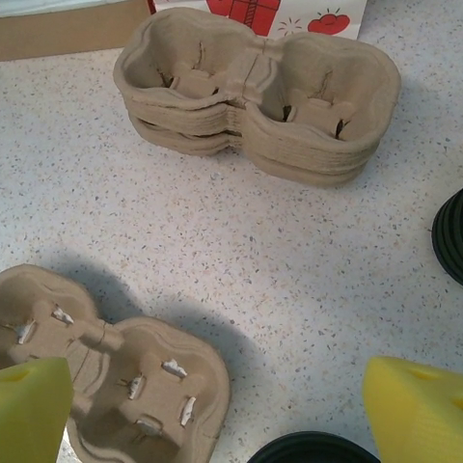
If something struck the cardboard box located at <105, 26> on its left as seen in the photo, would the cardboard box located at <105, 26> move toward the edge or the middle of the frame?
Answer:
The middle.
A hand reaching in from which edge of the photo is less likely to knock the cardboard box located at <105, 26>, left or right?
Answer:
Right.
